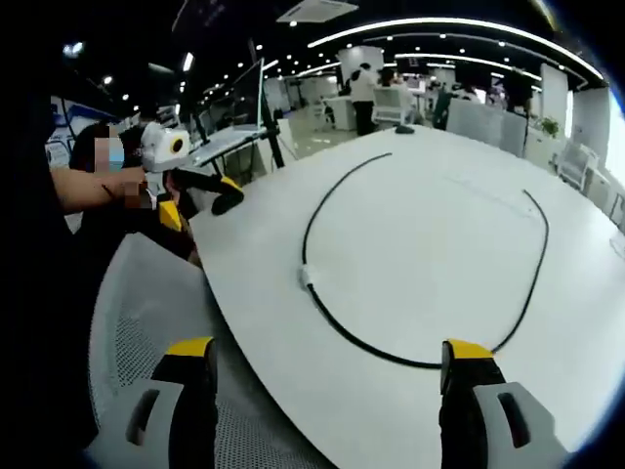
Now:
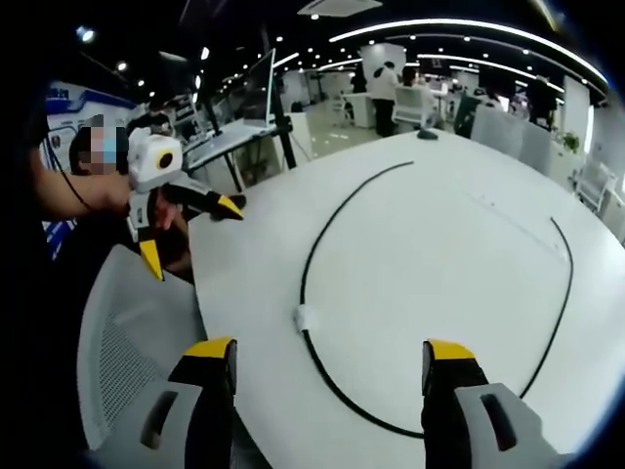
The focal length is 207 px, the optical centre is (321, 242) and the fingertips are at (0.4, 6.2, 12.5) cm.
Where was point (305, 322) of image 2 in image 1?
[309, 278]
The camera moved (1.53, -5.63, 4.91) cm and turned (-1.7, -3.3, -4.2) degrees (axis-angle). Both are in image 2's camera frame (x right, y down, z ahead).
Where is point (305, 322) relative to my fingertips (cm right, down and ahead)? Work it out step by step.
In image 1: (309, 278)
Lens distortion: too large to triangulate
Estimated depth ≈ 24.3 cm
Right of the camera ≈ -2.0 cm
Down from the camera ≈ 10.0 cm
From the fingertips = (right, down, depth) − fingertips = (-2.0, 10.0, 24.3) − (0.4, 6.2, 12.5) = (-2.4, 3.8, 11.8) cm
Would closing now pinch that exact spot? no
